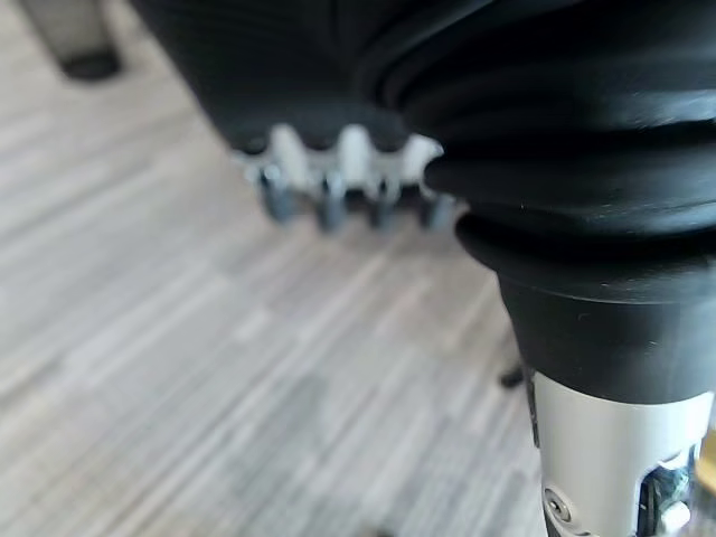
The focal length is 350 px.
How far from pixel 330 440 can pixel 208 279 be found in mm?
364

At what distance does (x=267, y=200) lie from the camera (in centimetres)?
12.0

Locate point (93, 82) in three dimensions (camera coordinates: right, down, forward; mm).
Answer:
(-660, -500, 842)

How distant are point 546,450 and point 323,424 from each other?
1.781ft

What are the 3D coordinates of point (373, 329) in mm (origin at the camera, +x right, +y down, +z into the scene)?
(12, 76, 655)

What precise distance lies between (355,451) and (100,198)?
69.4cm

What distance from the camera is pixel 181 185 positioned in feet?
2.44

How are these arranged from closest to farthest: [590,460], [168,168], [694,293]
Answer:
1. [694,293]
2. [590,460]
3. [168,168]

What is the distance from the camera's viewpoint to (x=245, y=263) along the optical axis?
0.68m

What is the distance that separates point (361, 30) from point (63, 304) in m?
0.76

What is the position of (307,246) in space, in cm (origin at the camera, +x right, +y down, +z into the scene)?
(-12.2, -8.6, 71.5)

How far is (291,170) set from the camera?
0.09 m

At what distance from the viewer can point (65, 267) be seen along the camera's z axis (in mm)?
626

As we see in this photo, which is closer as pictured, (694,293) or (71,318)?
(694,293)

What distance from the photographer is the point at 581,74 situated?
0.04 metres

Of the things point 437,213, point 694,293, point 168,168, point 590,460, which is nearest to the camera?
point 694,293

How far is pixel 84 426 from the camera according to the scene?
1.706ft

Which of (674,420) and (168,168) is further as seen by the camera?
(168,168)

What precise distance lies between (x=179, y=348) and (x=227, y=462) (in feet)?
0.67

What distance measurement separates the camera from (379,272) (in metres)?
0.71

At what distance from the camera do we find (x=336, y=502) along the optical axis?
1.725ft

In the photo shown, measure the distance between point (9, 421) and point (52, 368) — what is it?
8.6cm

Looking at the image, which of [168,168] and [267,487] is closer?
[267,487]
